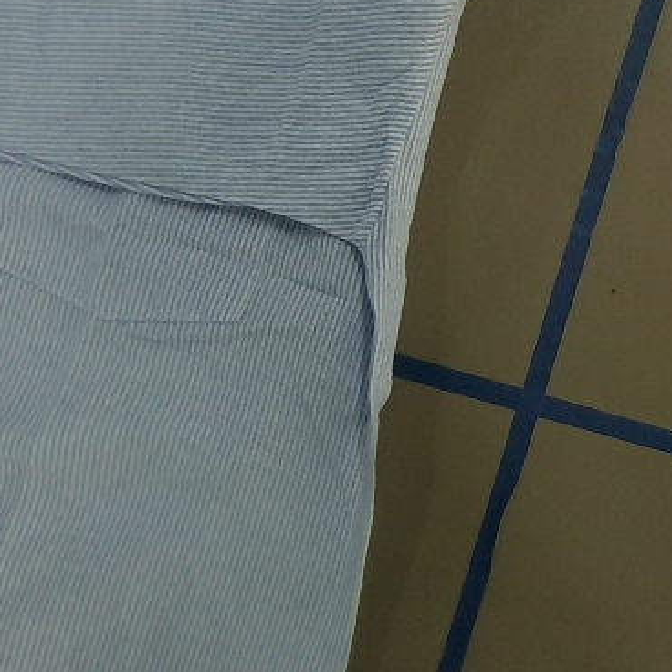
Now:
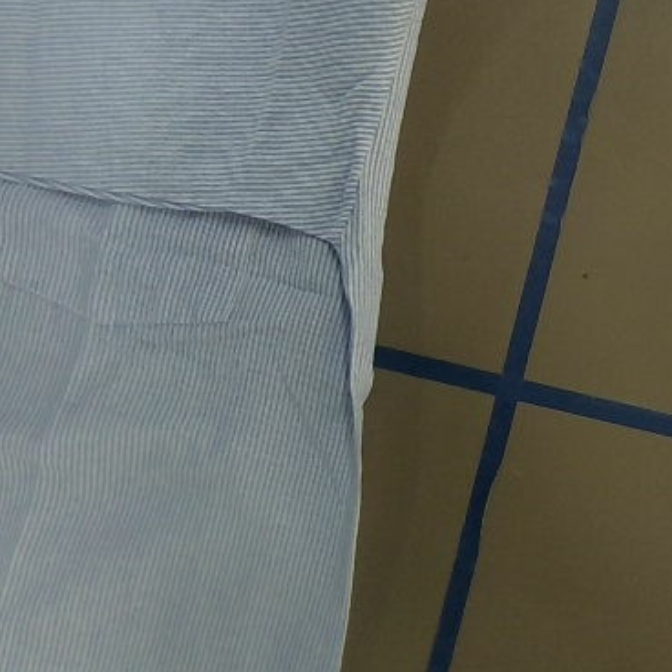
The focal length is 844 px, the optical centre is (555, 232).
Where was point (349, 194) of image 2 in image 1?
[378, 195]
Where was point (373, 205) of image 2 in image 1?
[400, 207]
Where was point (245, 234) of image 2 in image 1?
[263, 231]
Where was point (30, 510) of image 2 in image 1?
[15, 514]
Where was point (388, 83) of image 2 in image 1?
[423, 81]
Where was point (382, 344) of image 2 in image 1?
[403, 353]
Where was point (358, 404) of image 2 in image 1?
[375, 414]
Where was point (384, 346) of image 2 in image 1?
[402, 354]
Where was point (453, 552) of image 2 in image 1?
[464, 571]
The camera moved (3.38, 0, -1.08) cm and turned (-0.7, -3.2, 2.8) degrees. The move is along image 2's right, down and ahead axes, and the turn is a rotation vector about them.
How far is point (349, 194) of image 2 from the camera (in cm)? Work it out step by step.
Match in image 1: (378, 195)
Lens distortion: small
Corrected for the turn = (378, 195) rotated by (0.7, 3.2, -2.8) degrees = (425, 193)
Shift in x = 425 - 349 = 76 px
Pixels from centre = 425 - 555 = -130 px
Depth = (focal length * move right - pixels from centre * move ahead) / shift = (844 * 3.38 - (-130) * (-1.08)) / 76 = (2852.72 - 140.4) / 76 = 2712.32 / 76 = 35.7 cm
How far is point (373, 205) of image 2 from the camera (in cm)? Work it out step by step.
Match in image 1: (400, 207)
Lens distortion: small
Corrected for the turn = (400, 207) rotated by (0.7, 3.2, -2.8) degrees = (447, 203)
Shift in x = 447 - 373 = 74 px
Pixels from centre = 447 - 555 = -108 px
Depth = (focal length * move right - pixels from centre * move ahead) / shift = (844 * 3.38 - (-108) * (-1.08)) / 74 = (2852.72 - 116.64) / 74 = 2736.08 / 74 = 37.0 cm
